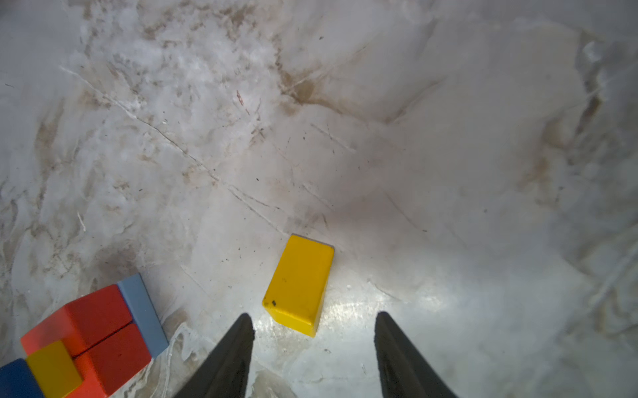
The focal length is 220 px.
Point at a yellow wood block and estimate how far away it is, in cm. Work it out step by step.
Pixel: (293, 299)
Endpoints: (272, 276), (324, 292)
Size in the image = √((324 − 272)² + (292 − 276)²) = 54 px
Physical size ≈ 3.0 cm
Distance = focal length × physical size / size in the image = 220 × 3.0 / 54 = 12.2 cm
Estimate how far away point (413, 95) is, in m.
0.116
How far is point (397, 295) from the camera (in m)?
0.128
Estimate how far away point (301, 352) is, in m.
0.148
